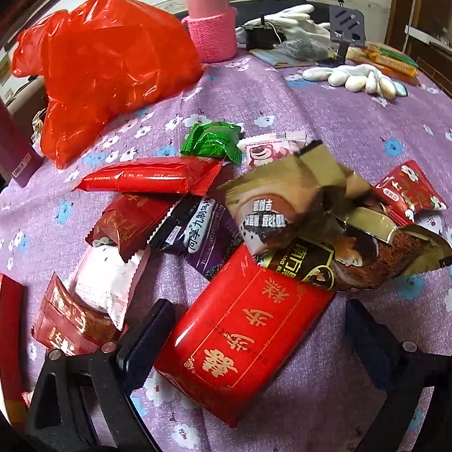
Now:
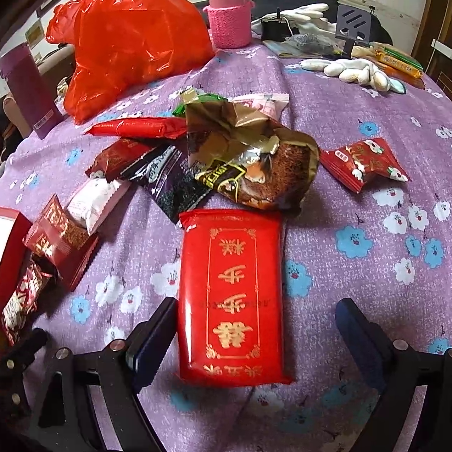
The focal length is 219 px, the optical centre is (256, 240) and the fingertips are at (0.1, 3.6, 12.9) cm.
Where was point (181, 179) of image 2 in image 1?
[230, 243]
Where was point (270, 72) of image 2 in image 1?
[278, 88]
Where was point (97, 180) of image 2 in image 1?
[104, 250]
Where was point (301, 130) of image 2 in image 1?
[334, 161]
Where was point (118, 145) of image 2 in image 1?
[124, 206]
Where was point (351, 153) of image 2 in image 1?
[399, 190]
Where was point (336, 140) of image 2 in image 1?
[369, 167]
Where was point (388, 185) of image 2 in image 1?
[427, 214]
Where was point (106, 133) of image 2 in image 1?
[102, 188]
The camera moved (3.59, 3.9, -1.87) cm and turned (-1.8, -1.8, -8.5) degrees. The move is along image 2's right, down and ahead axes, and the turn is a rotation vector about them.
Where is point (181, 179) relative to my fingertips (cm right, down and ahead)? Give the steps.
In image 1: (230, 243)
Lens distortion: too large to triangulate
Depth ≈ 13.5 cm
Right of the camera ≈ -4.9 cm
Down from the camera ≈ -4.1 cm
Offset = (right, down, depth) - fingertips = (-4.9, -4.1, 13.5) - (0.1, 3.6, 12.9) = (-5.0, -7.7, 0.6) cm
Between the fingers? no
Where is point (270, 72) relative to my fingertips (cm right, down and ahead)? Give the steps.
In image 1: (278, 88)
Lens distortion: too large to triangulate
Depth ≈ 20.5 cm
Right of the camera ≈ 1.7 cm
Down from the camera ≈ -20.2 cm
Offset = (right, down, depth) - fingertips = (1.7, -20.2, 20.5) - (0.1, 3.6, 12.9) = (1.6, -23.8, 7.6) cm
Between the fingers? no
